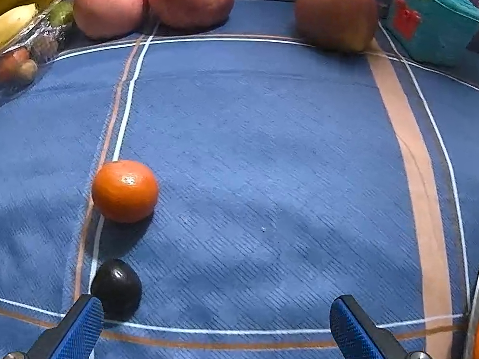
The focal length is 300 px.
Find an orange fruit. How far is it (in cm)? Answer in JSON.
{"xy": [125, 190], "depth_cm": 14.4}
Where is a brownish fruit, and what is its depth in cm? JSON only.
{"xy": [335, 7], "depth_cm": 17.2}
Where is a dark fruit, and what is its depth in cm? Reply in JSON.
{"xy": [115, 285], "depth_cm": 13.8}
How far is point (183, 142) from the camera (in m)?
0.184
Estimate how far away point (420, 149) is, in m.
0.171
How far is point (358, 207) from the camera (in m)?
0.159
